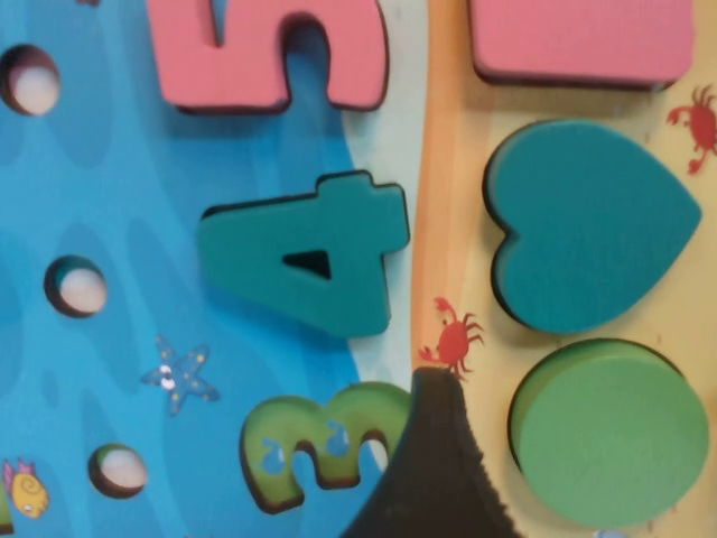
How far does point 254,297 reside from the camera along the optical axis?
0.127 m

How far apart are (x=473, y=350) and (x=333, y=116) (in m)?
0.052

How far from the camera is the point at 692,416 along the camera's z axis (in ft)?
0.411

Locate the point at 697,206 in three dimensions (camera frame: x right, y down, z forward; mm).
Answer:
(57, -12, 116)

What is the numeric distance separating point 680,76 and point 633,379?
0.053 meters

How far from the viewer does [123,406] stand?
0.469ft

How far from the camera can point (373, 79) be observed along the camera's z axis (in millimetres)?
117

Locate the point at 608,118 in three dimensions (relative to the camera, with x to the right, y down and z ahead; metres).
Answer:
(0.043, -0.028, 0.120)

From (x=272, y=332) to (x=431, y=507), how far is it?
0.239 feet

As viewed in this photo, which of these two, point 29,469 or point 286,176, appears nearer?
point 286,176

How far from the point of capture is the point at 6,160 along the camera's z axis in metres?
0.134

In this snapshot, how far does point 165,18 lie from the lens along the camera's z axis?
0.388 feet

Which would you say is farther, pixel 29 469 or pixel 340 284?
pixel 29 469

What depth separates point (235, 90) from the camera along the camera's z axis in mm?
120

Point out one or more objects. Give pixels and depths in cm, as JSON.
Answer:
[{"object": "teal heart", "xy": [595, 224], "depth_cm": 11.9}]

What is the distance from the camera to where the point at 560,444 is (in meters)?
0.128

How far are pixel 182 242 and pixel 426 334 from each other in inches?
2.01
